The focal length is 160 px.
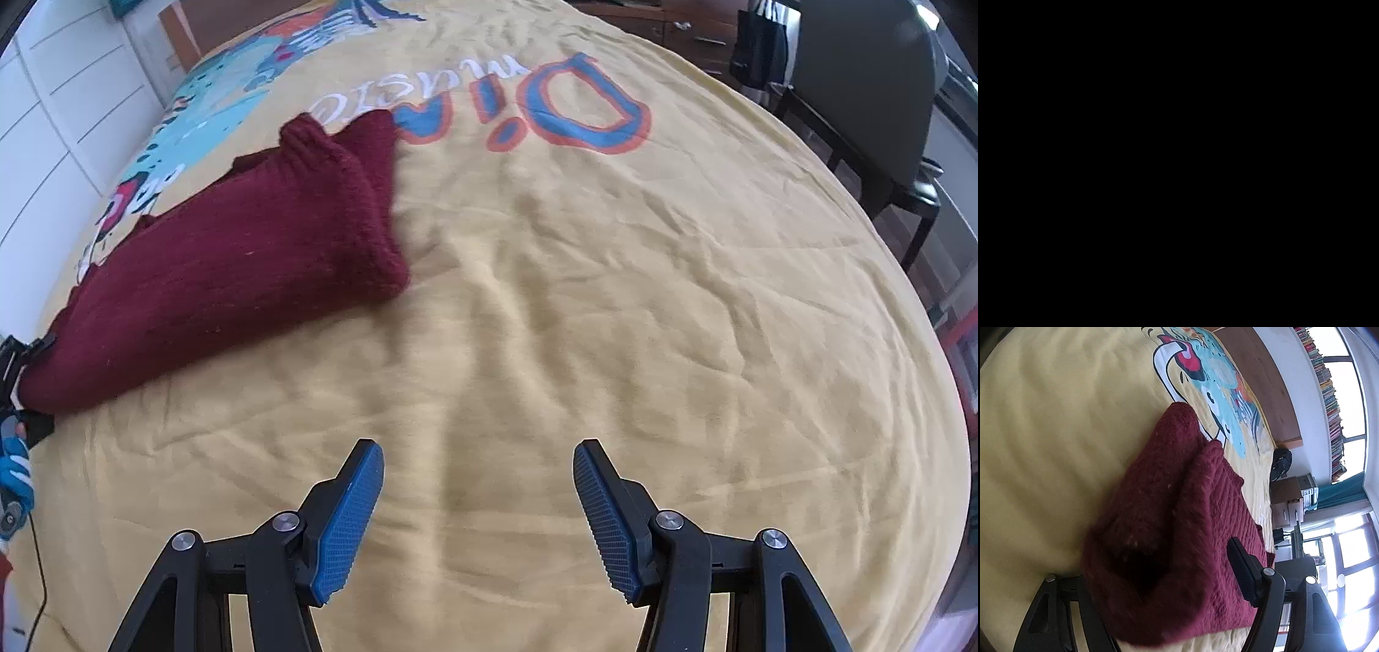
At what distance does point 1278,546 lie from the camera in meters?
1.707

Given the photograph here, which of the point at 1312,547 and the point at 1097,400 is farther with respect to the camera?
the point at 1312,547

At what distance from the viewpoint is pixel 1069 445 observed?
98 mm

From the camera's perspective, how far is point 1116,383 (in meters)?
0.148

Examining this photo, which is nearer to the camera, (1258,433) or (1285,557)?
(1258,433)

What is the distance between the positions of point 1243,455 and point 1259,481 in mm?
280

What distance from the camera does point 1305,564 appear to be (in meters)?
0.906

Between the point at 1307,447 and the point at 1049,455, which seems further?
the point at 1307,447

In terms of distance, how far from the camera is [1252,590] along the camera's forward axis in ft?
0.207

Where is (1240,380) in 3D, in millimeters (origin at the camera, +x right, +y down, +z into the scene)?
(464, -847, 952)

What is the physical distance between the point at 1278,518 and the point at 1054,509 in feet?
7.091

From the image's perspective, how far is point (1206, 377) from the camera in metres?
0.439

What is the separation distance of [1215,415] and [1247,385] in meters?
1.119

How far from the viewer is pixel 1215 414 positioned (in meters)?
0.386

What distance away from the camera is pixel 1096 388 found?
12.5 cm

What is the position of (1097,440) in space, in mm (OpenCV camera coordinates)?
(-70, -43, 120)

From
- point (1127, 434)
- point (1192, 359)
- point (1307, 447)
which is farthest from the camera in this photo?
point (1307, 447)

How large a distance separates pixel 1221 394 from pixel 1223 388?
0.129 metres

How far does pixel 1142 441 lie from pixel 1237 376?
1214 mm

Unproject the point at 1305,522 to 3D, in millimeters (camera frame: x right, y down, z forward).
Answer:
(1687, 421, 1617)

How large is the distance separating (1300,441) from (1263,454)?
759 mm

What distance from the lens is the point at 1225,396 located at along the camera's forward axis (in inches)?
23.91

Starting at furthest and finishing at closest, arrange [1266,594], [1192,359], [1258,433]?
[1258,433] → [1192,359] → [1266,594]
